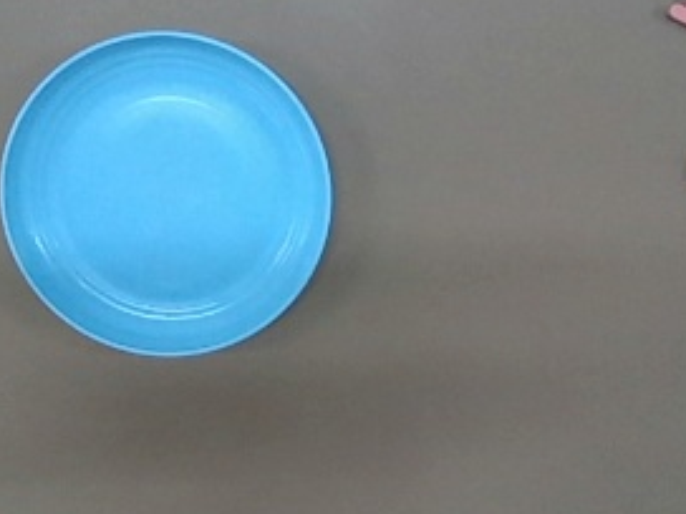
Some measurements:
Could you estimate how far the spot at pixel (x=162, y=64) is from the camera in meters? Digits only.
Answer: 0.576
Tell me the distance from the viewpoint to the blue plate located at (x=167, y=197). (in meters) Digits only.
Answer: 0.600
